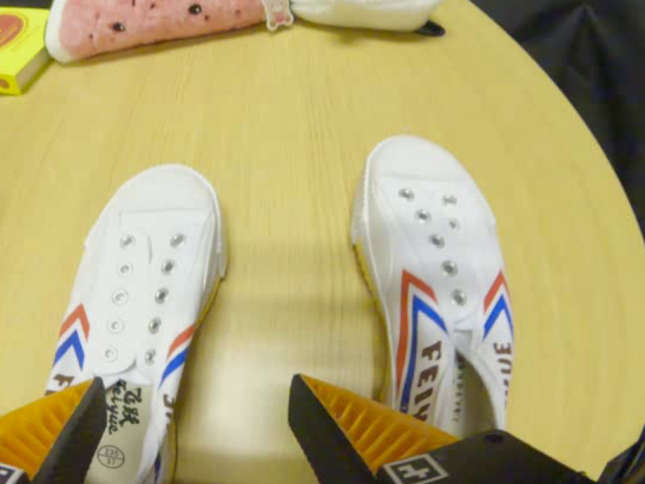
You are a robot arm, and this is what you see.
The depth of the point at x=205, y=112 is 0.313 m.
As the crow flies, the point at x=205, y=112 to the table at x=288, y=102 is 0.077 m.
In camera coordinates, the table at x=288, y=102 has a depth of 0.324 m.
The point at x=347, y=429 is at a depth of 0.111 m.
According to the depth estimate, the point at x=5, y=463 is 0.057 m from the camera.
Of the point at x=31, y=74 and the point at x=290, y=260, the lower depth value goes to the point at x=290, y=260.
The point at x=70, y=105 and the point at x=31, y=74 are 0.108 m apart.
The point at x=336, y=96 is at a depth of 0.333 m.
